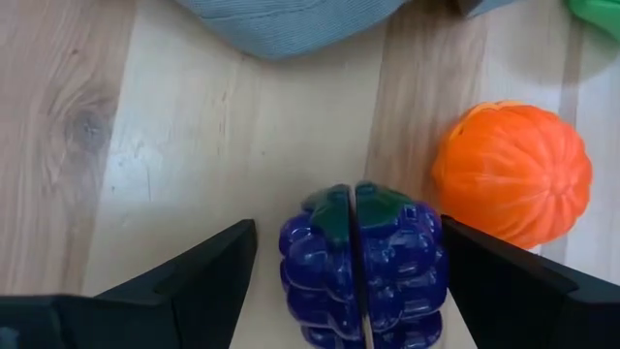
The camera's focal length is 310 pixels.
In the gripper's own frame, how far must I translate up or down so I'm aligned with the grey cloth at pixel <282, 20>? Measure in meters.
0.068 up
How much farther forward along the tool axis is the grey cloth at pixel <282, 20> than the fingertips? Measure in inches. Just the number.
0.3
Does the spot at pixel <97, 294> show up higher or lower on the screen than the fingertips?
lower
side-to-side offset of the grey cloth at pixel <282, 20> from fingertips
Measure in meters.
0.019 left
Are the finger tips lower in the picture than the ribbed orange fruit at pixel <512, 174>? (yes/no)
yes
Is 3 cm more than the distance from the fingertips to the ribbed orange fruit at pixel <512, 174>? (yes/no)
no
